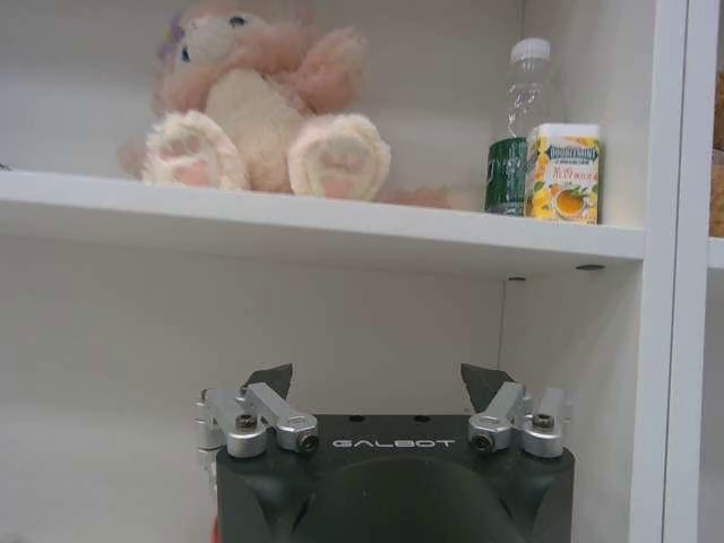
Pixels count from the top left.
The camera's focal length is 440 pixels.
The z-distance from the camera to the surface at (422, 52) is 50 centimetres.
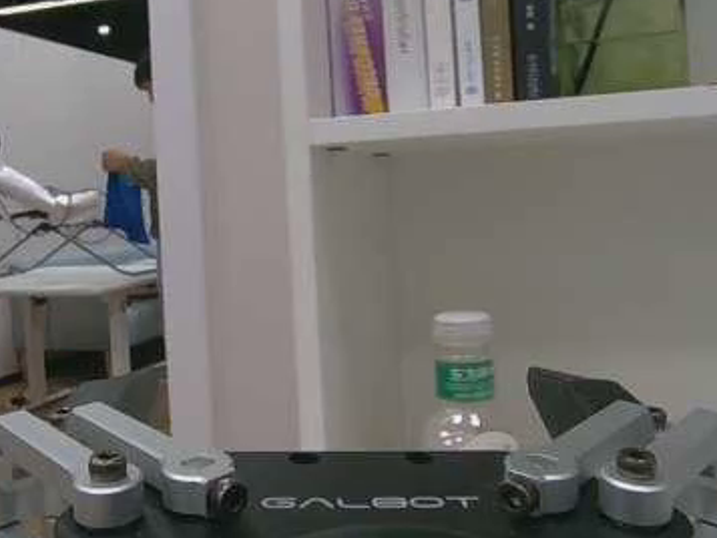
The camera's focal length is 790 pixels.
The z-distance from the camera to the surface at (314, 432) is 56 centimetres.
